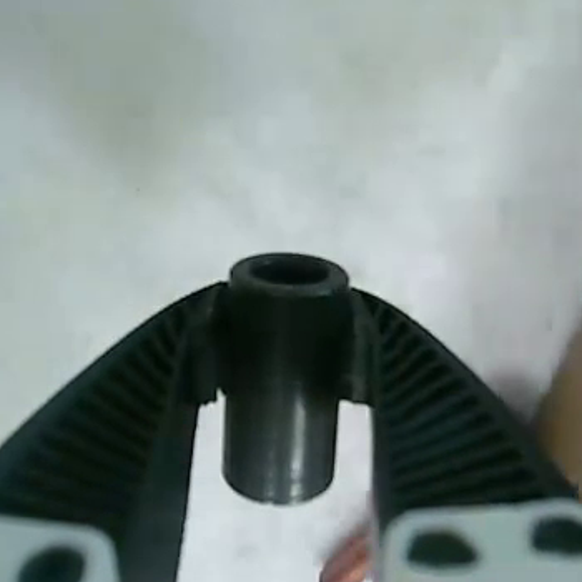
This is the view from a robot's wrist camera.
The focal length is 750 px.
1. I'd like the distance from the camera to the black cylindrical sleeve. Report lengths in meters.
0.117
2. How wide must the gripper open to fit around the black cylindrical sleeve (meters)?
0.019
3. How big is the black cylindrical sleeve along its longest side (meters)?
0.041
